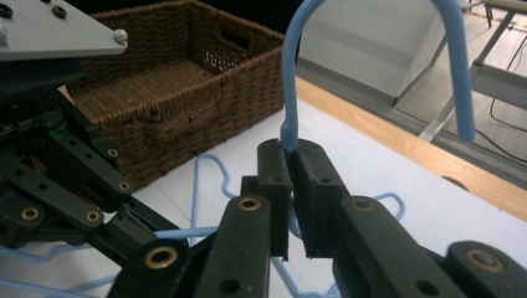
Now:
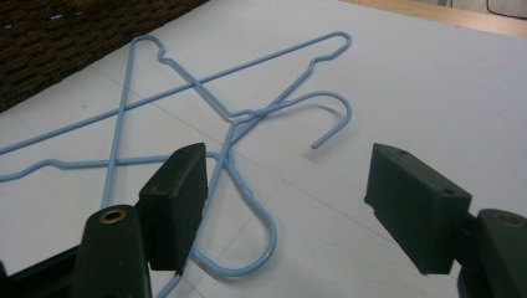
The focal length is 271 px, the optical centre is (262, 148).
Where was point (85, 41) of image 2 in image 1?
[158, 162]
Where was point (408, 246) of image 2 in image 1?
on the gripper
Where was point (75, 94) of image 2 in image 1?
hidden
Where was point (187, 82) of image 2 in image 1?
hidden
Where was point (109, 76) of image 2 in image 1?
[175, 202]
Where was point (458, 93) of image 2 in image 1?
out of view
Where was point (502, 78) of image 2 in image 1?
out of view
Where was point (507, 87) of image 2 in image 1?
out of view
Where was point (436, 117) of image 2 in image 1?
out of view
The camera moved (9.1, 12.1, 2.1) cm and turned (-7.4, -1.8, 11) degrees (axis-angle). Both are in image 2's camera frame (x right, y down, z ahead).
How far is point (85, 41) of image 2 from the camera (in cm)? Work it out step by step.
Same point in image 1: (158, 162)
Lens distortion: small
With the camera's turn undone = (158, 162) rotated by (7.4, 1.8, -11) degrees = (169, 146)
Parallax in y = 146 - 41 = 105 px
Pixels from centre = 146 - 148 = -2 px
Depth = (focal length * move down - pixels from centre * move ahead) / parallax = (271 * 12.1 - (-2) * 2.1) / 105 = (3279.1 - (-4.2)) / 105 = 3283.3 / 105 = 31.3 cm
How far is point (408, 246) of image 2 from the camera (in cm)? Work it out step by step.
Same point in image 1: it moves with the camera, so can't triangulate
Depth: about 8.1 cm
